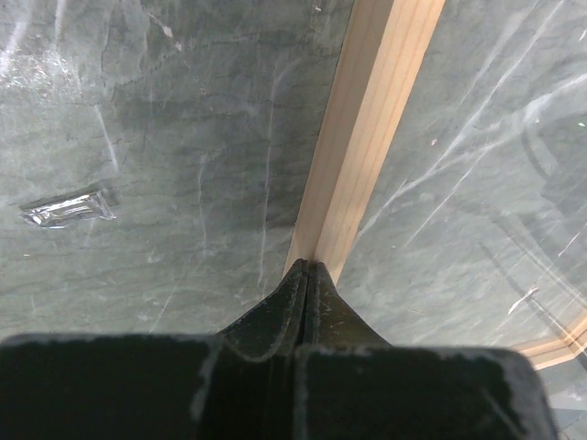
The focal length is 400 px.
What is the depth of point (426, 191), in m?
0.17
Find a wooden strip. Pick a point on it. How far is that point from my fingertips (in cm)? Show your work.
Where the fingertips would meet: pixel (311, 269), depth ≈ 14.9 cm
Wooden strip: pixel (393, 25), depth ≈ 10.6 cm
Forward = object depth − fingertip depth = 10.6 − 14.9 = -4.3 cm
Right of the fingertips ≈ 2.3 cm
Down from the fingertips ≈ -7.0 cm
Straight-line distance = √(forward² + right² + down²) = √((-4.3)² + 2.3² + (-7.0)²) = 8.5 cm
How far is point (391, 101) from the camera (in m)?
0.12
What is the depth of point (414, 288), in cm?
22.7
